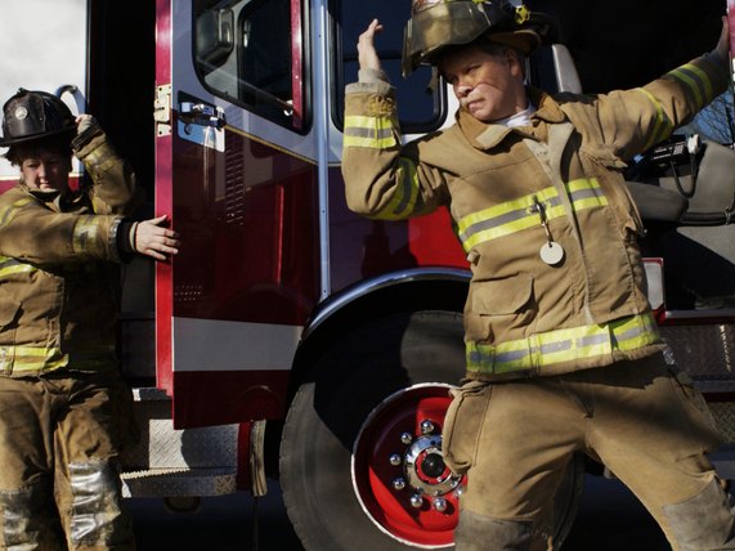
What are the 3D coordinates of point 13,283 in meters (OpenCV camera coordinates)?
(-1.18, 0.03, 2.97)

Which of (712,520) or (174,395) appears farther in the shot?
(174,395)

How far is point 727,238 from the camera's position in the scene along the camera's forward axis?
4.29m

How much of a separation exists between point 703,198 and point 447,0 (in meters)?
2.74

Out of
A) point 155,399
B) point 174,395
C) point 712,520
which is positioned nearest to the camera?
point 712,520

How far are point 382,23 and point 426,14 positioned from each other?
1706 millimetres

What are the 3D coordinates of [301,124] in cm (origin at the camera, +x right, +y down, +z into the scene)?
(-26, -60, 352)

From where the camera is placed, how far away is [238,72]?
3352mm

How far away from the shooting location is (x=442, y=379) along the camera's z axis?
3.24 m

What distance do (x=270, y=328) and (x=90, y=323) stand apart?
62 centimetres

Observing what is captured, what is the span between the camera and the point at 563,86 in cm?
360

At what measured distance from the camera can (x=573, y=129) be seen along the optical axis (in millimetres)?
2059

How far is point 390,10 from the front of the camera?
3.67 meters

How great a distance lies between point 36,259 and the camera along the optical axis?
2.87 metres

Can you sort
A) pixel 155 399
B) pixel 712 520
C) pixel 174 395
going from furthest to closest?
pixel 155 399 → pixel 174 395 → pixel 712 520

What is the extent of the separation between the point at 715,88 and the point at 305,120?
67.9 inches

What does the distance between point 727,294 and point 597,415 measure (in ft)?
8.61

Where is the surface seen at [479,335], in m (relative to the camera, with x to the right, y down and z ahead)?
(0.26, 0.14, 2.02)

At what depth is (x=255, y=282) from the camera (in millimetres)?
3169

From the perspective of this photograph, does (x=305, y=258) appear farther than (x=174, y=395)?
Yes

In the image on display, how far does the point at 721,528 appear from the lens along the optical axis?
1.84m

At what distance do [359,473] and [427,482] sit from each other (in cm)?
25

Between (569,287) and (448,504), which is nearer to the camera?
(569,287)
